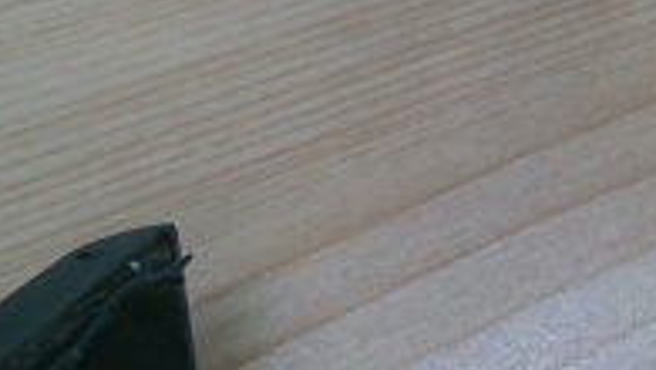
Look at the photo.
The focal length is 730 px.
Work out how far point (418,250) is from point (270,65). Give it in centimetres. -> They're about 4.3 centimetres apart.
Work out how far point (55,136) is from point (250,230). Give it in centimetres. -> They're about 3.7 centimetres apart.
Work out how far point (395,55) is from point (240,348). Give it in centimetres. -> They're about 5.5 centimetres apart.
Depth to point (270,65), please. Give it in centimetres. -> Its depth is about 12.9 centimetres.
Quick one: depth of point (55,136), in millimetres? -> 128 millimetres or so.
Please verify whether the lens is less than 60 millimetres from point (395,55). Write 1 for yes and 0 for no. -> 0
